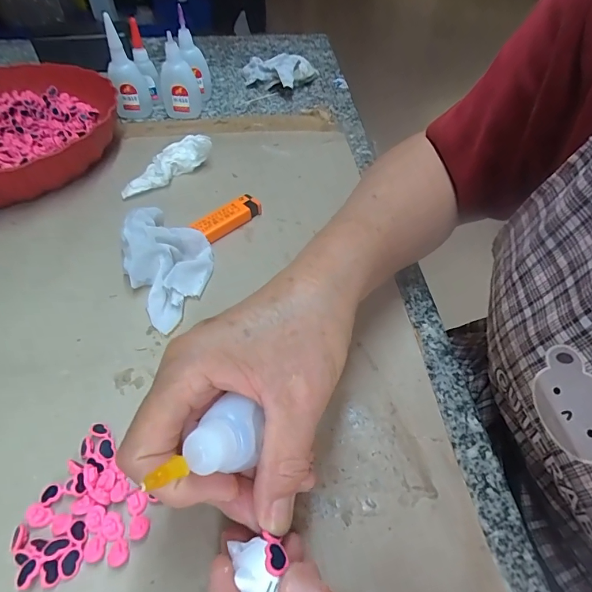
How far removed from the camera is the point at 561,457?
189mm

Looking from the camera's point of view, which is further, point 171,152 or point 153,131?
point 153,131

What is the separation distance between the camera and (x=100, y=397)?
24.6cm

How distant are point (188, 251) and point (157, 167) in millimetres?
126

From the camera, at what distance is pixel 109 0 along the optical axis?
751 mm

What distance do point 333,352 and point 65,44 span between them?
2.166 feet

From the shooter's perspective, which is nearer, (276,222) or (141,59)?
(276,222)

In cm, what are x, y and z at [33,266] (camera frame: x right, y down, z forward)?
(-21.2, -2.4, 32.7)

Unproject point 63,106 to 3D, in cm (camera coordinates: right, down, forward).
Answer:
(-27.2, -22.1, 47.1)

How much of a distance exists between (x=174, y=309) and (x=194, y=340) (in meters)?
0.134

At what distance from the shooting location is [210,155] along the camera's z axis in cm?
40.2

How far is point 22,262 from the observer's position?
0.329 meters

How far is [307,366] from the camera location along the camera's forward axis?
0.165 meters

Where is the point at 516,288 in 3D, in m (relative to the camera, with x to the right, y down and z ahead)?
(0.120, -0.004, 0.218)

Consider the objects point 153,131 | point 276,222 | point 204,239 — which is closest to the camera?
point 204,239

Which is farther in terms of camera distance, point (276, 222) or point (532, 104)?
point (276, 222)

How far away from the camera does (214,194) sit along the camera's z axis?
1.277ft

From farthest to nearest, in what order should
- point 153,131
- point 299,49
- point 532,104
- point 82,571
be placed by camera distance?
point 299,49, point 153,131, point 532,104, point 82,571

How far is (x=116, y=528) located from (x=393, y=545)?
135mm

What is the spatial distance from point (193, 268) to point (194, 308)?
0.033 metres

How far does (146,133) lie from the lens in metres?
0.468

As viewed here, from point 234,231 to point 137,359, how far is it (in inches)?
5.25

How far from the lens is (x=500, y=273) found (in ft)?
0.787
